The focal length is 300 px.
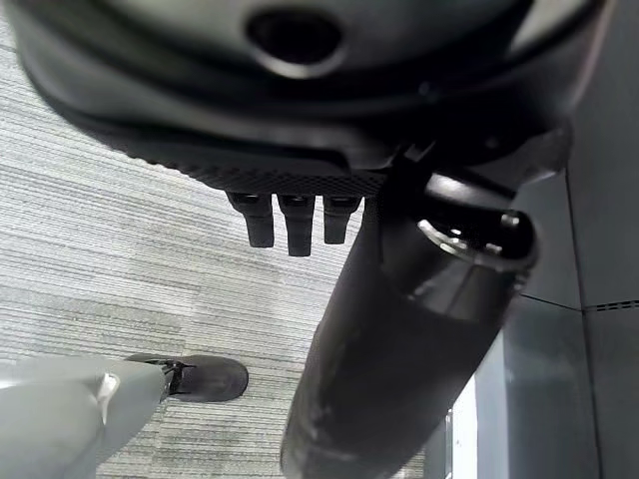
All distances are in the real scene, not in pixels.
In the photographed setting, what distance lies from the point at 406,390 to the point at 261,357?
0.54m

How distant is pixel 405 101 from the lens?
0.05 m

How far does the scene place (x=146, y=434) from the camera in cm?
47.9

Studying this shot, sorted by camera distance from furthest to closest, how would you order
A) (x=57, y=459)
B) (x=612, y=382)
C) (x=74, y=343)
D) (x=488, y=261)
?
1. (x=612, y=382)
2. (x=74, y=343)
3. (x=57, y=459)
4. (x=488, y=261)

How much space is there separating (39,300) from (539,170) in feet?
2.12

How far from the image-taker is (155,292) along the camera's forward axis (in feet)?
1.73

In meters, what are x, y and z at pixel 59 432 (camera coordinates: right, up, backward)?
(-0.145, -0.095, -0.160)

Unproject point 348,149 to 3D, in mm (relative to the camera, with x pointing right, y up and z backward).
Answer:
(3, 20, -59)

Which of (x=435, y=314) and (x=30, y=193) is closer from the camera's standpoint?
(x=435, y=314)

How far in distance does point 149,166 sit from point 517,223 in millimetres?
650

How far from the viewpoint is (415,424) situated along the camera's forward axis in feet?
0.25

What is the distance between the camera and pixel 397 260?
0.207ft

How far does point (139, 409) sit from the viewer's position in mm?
266

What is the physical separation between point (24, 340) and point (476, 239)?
2.096ft

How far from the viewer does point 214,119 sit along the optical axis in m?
0.05

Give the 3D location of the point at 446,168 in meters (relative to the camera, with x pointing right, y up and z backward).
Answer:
(0.023, 0.017, -0.063)

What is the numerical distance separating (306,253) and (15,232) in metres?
0.55

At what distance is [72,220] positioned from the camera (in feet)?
1.67

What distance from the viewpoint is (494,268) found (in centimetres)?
6.0

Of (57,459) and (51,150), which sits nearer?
(57,459)

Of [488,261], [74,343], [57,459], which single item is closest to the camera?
[488,261]

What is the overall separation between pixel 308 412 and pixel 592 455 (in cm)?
79.5

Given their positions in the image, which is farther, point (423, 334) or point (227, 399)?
point (227, 399)
